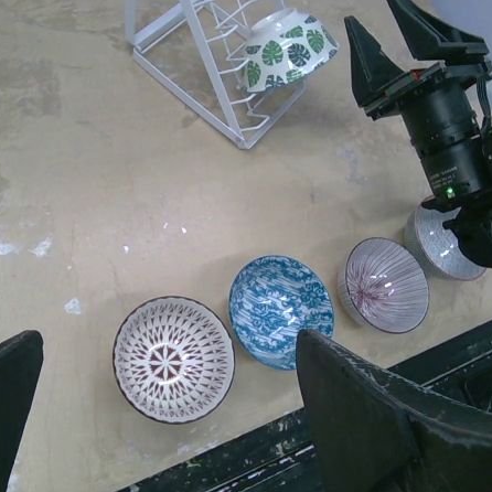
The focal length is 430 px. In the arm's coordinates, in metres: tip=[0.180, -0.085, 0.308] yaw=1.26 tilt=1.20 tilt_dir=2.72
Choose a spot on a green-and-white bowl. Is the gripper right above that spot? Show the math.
Green-and-white bowl: pixel (288, 45)
Spot straight below the gripper: (98, 394)
Offset right in the image: about 0.164 m
Offset up in the image: about 0.352 m
Image right, in the arm's axes = (cos(yaw), sin(yaw)) = (cos(1.26), sin(1.26)) = (0.306, 0.952)
Image up, in the arm's axes = (-sin(yaw), cos(yaw)) = (-0.952, 0.306)
Move = offset right * image right + offset up * image up = 0.164 * (0.306, 0.952) + 0.352 * (-0.952, 0.306) = (-0.285, 0.264) m
New position = tip + move = (0.180, -0.085) + (-0.285, 0.264) = (-0.105, 0.179) m
Distance to move = sqrt((-0.285)^2 + 0.264^2) = 0.388 m
Lined up (within 0.02 m)? 0.388 >= 0.02, so no
